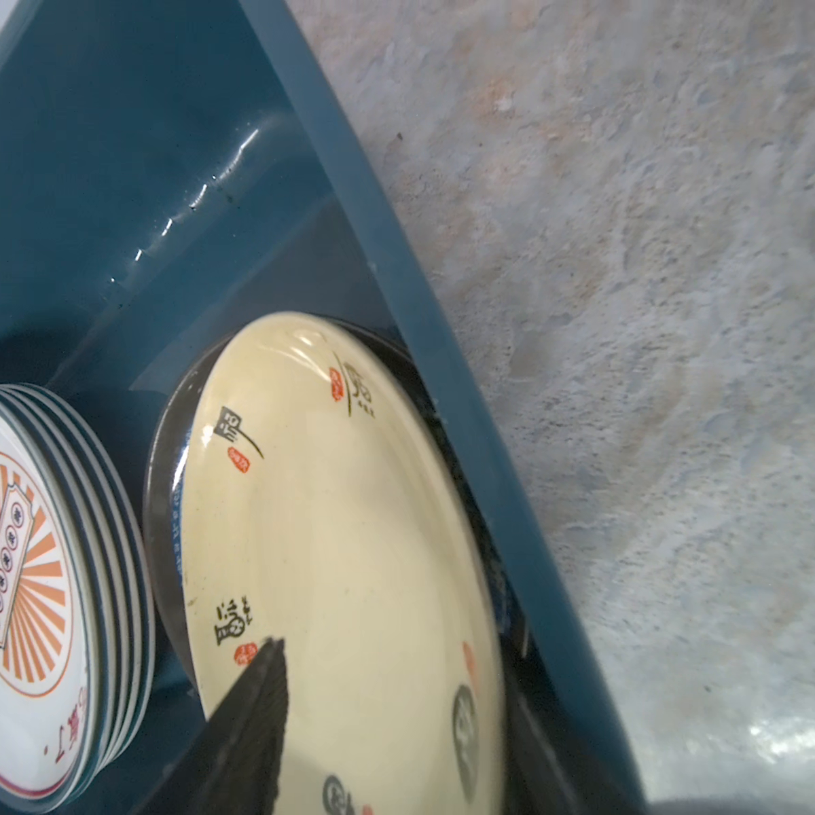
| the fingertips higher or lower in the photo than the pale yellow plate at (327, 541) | lower |
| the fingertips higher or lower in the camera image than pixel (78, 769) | higher |
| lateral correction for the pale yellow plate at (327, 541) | left |
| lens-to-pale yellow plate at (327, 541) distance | 13.2 cm |
